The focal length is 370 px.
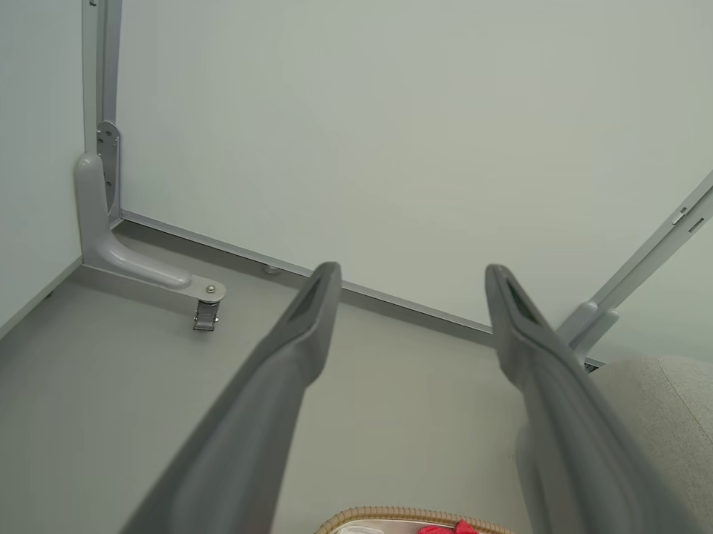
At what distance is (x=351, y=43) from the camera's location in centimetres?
47.3

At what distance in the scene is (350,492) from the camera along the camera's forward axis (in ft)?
1.697

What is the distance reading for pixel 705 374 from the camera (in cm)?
42.0

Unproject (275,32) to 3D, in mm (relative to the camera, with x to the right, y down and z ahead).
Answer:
(-104, -306, 475)

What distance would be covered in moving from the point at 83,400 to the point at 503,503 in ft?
2.071

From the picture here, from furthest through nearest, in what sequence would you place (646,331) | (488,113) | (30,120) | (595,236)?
(646,331)
(595,236)
(488,113)
(30,120)

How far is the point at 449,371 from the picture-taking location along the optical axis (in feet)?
2.436

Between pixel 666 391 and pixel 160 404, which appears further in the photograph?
pixel 160 404

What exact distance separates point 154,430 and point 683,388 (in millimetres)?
679

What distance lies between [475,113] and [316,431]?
535mm

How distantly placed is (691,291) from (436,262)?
540 millimetres

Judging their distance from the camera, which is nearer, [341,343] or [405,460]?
[405,460]

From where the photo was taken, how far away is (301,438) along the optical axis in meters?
0.554

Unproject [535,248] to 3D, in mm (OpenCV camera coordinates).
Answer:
(337, -34, 653)

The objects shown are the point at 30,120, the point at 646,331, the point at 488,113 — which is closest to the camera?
the point at 30,120

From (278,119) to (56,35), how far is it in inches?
10.18

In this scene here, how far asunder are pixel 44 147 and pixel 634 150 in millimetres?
791

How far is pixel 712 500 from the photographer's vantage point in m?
0.325

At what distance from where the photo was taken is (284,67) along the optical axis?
50.4cm

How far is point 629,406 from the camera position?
1.473ft

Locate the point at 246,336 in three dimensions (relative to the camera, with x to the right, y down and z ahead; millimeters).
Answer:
(-184, 118, 652)

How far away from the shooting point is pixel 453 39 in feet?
1.488

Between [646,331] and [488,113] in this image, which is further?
[646,331]
